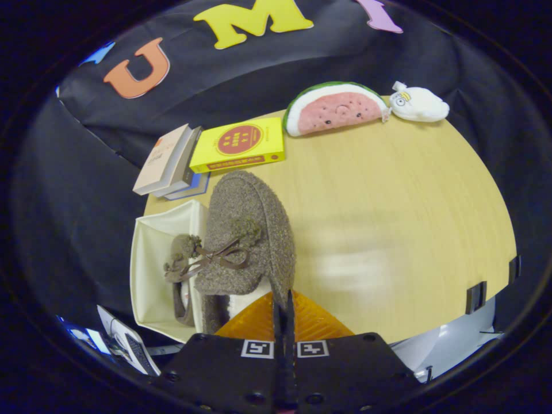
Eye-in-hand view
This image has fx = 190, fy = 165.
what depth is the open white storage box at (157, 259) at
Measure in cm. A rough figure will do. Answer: Its depth is about 34 cm.
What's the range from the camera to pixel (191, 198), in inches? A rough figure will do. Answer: 20 in, roughly.
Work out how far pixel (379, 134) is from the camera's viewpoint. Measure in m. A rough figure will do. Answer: Roughly 0.42 m from the viewpoint.
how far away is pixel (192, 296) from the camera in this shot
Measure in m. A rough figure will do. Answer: Looks like 0.20 m.
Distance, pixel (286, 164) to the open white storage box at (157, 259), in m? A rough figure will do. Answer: Just about 0.41 m.
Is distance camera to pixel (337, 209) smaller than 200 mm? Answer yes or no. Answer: no
